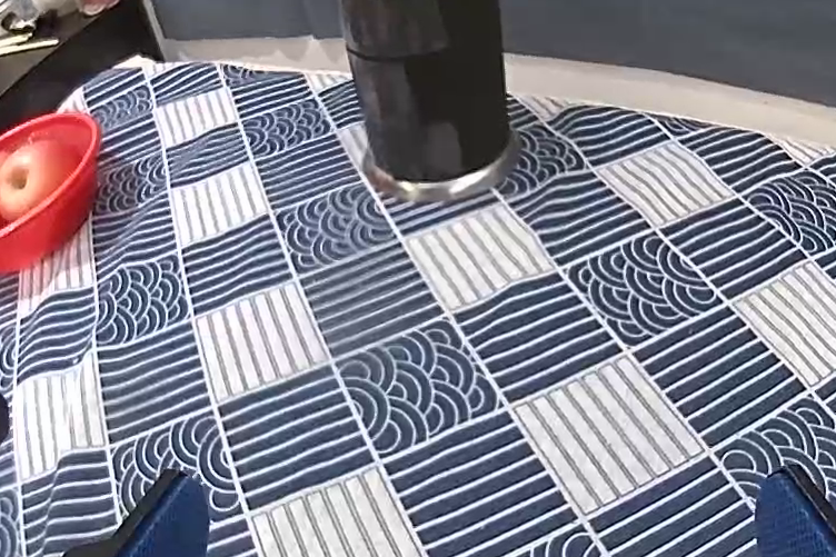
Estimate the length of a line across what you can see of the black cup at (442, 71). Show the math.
Physical size ≈ 9.6 cm
Edges: (354, 79), (502, 66)
Size in the image = √((502 - 354)² + (79 - 66)²) = 149 px
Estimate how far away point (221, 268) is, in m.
0.446
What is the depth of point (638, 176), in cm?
47.1
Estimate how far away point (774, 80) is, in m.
0.507
